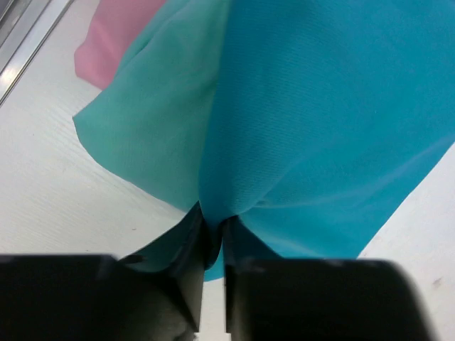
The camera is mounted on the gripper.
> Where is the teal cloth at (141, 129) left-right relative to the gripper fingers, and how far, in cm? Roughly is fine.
Left by 4 cm
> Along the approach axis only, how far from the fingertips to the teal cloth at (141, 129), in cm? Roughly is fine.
Approximately 3 cm
